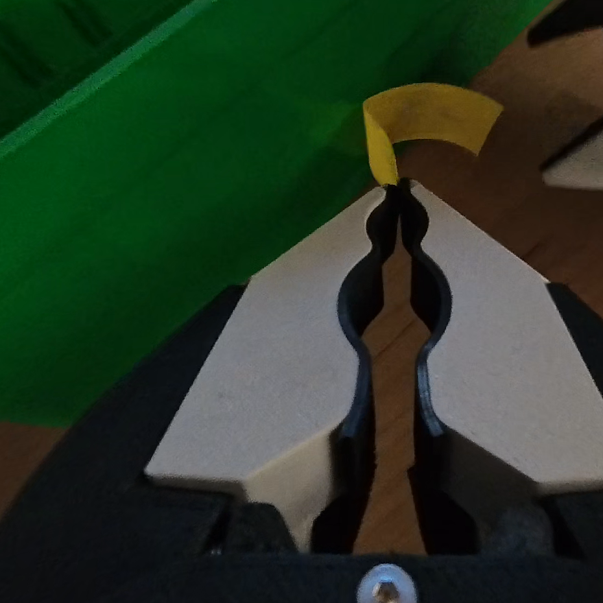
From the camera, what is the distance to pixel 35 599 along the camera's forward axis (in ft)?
0.213

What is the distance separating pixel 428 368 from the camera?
0.079 metres

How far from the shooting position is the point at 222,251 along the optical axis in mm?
153

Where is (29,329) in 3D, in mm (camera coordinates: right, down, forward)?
(-54, 4, 125)

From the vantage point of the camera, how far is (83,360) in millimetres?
145

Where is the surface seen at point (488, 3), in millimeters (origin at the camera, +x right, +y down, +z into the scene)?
(67, -106, 163)

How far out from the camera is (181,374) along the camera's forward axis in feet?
0.283

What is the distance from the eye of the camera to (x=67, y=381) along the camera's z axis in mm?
147

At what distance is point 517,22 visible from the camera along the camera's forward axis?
18.8 cm

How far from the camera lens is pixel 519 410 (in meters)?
0.071

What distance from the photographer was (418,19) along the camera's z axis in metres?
0.141
